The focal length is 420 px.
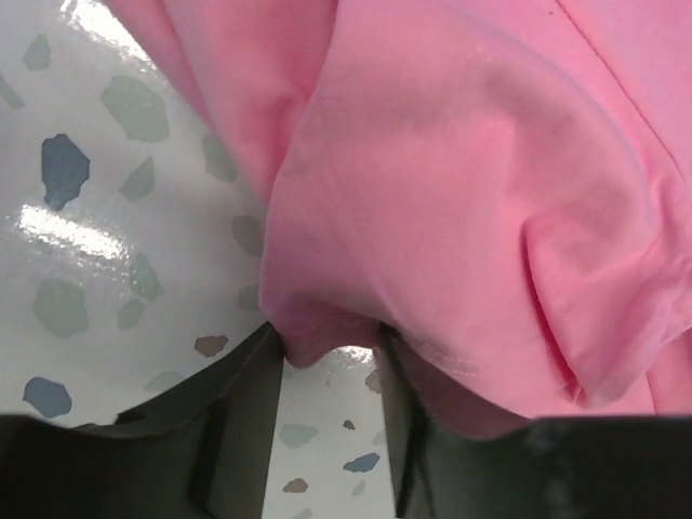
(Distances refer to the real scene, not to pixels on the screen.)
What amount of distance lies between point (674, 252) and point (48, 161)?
21.8cm

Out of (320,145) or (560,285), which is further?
(560,285)

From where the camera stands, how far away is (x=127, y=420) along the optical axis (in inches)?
2.70

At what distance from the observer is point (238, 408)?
0.276 ft

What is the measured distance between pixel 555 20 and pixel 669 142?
0.064 metres

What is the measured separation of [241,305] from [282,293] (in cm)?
2.2

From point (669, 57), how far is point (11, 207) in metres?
0.224

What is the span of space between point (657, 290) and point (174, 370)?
0.179 meters

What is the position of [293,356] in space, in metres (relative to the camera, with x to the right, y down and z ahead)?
(-0.021, 0.033, 0.149)

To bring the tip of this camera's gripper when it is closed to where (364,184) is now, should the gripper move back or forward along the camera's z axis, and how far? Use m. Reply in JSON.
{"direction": "back", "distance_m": 0.025}

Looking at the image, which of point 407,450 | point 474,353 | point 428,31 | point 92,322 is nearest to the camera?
point 407,450

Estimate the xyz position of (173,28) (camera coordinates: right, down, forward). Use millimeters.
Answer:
(-49, -64, 113)

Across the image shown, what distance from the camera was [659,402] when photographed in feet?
0.638

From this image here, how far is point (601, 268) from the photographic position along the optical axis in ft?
0.515

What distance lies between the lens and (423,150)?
0.124m

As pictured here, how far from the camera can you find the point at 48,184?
12.0 centimetres

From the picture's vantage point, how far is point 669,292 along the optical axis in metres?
0.157

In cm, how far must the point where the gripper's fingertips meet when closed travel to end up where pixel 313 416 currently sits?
4.1

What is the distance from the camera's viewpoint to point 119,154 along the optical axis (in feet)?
0.404

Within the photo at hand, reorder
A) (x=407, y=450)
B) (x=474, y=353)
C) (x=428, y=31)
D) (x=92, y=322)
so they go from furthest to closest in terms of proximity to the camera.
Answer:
(x=474, y=353) > (x=92, y=322) > (x=428, y=31) > (x=407, y=450)

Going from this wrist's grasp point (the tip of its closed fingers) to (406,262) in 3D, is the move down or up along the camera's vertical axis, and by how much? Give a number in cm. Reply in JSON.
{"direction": "up", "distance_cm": 2.5}

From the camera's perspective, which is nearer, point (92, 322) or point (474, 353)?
point (92, 322)

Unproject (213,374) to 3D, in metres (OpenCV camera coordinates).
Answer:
(-0.032, 0.025, 0.095)

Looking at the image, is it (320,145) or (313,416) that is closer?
(320,145)

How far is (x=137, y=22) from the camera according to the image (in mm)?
114

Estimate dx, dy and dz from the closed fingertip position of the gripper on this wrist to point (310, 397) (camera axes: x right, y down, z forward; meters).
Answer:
(-0.008, 0.028, 0.015)

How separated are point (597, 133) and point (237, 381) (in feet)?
0.416
